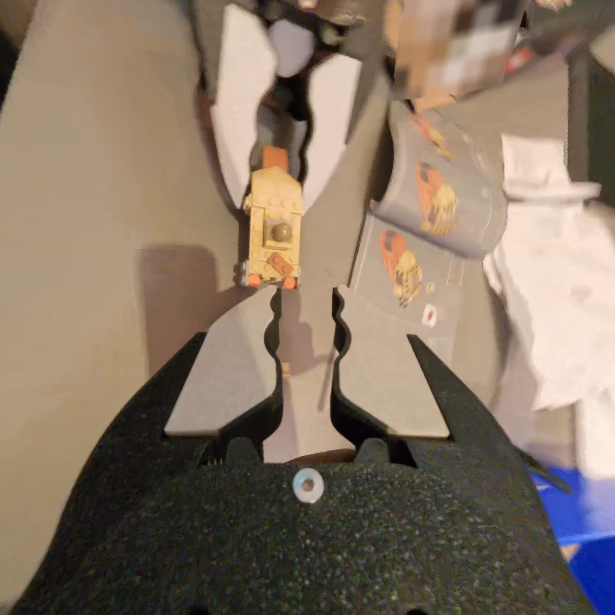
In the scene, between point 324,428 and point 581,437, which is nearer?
point 324,428

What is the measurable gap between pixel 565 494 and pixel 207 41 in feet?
1.31

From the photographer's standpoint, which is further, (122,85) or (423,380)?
(122,85)

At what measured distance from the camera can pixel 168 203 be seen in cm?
18.8

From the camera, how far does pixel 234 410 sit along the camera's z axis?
6.7cm

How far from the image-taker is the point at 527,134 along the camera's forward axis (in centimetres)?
33.3

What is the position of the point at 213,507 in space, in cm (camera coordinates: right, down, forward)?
(-1.7, 3.6, 4.6)

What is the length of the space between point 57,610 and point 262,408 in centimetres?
4.3

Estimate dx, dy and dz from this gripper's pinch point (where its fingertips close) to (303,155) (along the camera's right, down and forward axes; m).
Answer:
(-0.003, -0.087, 0.021)

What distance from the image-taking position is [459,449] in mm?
60

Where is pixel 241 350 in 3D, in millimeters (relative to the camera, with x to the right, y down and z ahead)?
(-22, 14, 86)

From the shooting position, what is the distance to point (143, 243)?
0.18 meters

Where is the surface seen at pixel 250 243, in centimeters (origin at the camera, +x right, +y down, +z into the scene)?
(-3.5, -4.0, 16.1)

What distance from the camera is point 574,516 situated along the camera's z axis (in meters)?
0.18

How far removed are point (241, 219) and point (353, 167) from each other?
0.393 ft

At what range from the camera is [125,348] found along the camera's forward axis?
172mm

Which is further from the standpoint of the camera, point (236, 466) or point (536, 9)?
point (536, 9)

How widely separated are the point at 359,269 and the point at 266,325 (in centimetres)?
15.3

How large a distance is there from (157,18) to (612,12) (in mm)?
458

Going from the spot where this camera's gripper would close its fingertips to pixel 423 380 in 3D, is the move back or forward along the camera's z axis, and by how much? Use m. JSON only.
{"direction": "back", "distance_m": 0.067}

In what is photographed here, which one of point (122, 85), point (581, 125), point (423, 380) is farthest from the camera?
point (581, 125)

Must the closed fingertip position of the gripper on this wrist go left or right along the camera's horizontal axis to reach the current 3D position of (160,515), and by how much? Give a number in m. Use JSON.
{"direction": "left", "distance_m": 0.026}

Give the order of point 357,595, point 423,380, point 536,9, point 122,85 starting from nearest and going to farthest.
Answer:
point 357,595
point 423,380
point 122,85
point 536,9

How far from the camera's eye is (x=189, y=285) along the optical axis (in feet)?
0.62

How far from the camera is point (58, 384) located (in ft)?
0.52

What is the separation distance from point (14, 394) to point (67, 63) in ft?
0.71

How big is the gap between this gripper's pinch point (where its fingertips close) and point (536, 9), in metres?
0.34
